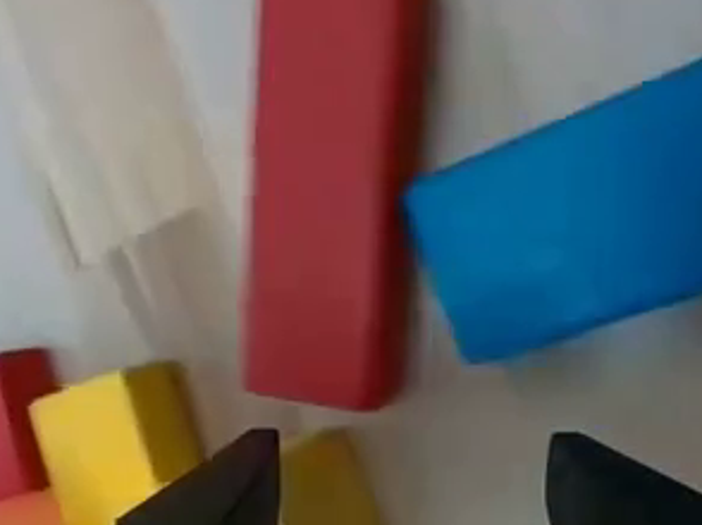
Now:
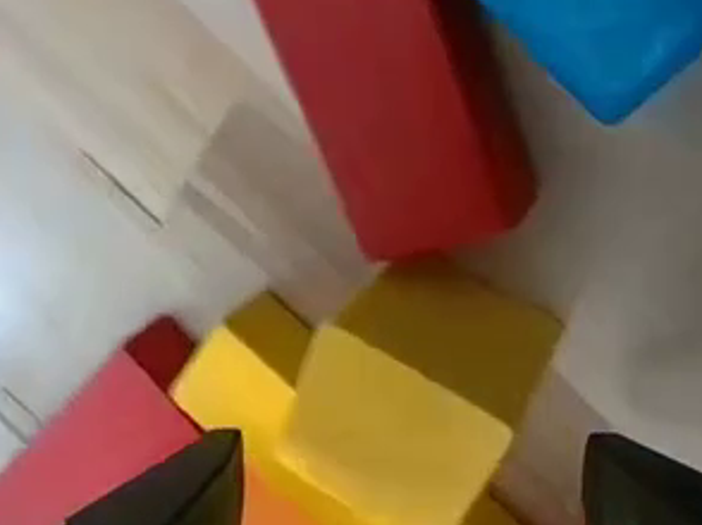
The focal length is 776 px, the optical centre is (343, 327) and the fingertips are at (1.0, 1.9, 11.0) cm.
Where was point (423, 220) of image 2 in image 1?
[302, 376]
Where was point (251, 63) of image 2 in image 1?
[221, 184]
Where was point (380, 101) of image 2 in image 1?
[311, 267]
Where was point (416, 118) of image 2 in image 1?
[333, 293]
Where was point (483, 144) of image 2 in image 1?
[374, 337]
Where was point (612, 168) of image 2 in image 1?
[459, 399]
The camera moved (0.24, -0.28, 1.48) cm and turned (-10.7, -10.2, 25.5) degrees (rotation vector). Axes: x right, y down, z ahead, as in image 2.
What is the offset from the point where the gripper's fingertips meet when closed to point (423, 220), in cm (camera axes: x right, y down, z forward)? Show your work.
In image 1: (302, 376)
Lens distortion: small
With the camera's turn undone = (302, 376) rotated by (10.7, 10.2, -25.5) degrees = (430, 217)
Disparity in x = 430 - 423 = 7 px, too small to triangulate
Depth by eye: about 10.9 cm
Right of the camera = (x - centre x) * depth / focal length = (423 - 343) * 10.9 / 776 = 1.1 cm
Down from the camera = (y - centre y) * depth / focal length = (220 - 327) * 10.9 / 776 = -1.5 cm
From the fingertips = (right, down, depth) - fingertips = (1.1, -1.5, 10.9) - (1.0, 1.9, 11.0) = (0.1, -3.4, -0.1) cm
Between the fingers? no
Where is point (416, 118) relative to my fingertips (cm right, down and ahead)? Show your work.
In image 1: (333, 293)
Lens distortion: small
With the camera's turn undone = (333, 293) rotated by (10.7, 10.2, -25.5) degrees = (423, 125)
Disparity in x = 423 - 416 = 7 px, too small to triangulate
Depth by eye: about 10.2 cm
Right of the camera = (x - centre x) * depth / focal length = (416 - 343) * 10.2 / 776 = 1.0 cm
Down from the camera = (y - centre y) * depth / focal length = (118 - 327) * 10.2 / 776 = -2.7 cm
From the fingertips = (right, down, depth) - fingertips = (1.0, -2.7, 10.2) - (1.0, 1.9, 11.0) = (0.0, -4.6, -0.8) cm
Between the fingers? no
